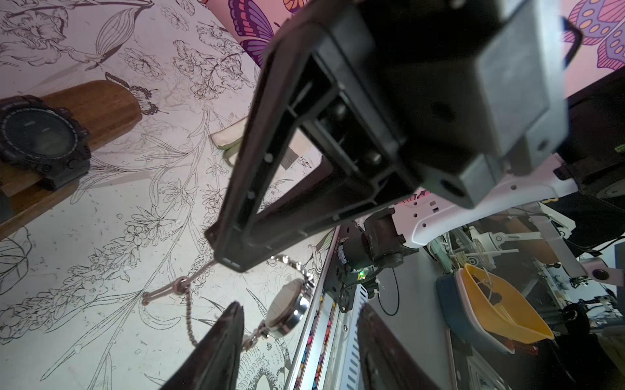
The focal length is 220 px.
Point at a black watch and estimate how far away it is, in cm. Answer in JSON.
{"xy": [44, 145], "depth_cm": 16.6}
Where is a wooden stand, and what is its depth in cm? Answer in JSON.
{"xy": [101, 103], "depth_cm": 21.4}
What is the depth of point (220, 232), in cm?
8.3
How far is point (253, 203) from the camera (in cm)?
8.0
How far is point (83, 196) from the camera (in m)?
0.243
